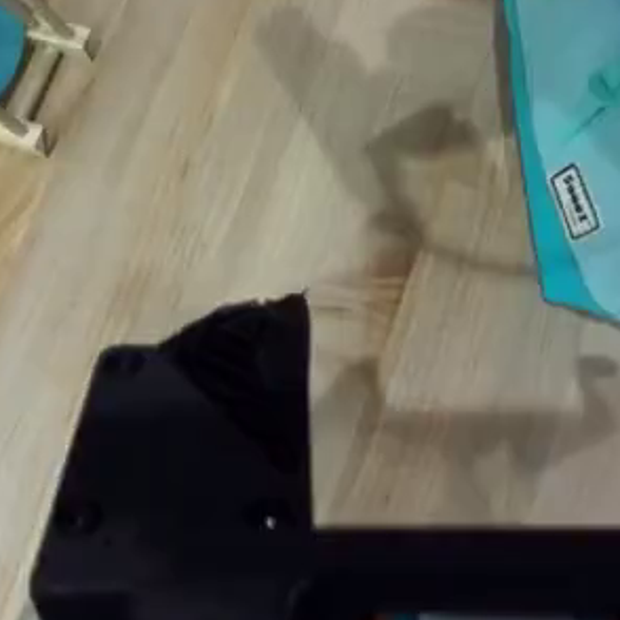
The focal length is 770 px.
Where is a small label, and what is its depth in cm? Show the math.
Position in the image: (578, 211)
Edges: (562, 169), (587, 235)
Span in pixels = √((587 − 562)² + (235 − 169)²) = 71 px
True span ≈ 3.2 cm
Distance = focal length × true span ÷ span in pixels = 770 × 3.2 ÷ 71 = 34.7 cm
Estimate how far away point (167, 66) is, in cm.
47.0
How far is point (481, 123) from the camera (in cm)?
41.7
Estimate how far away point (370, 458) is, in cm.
38.6
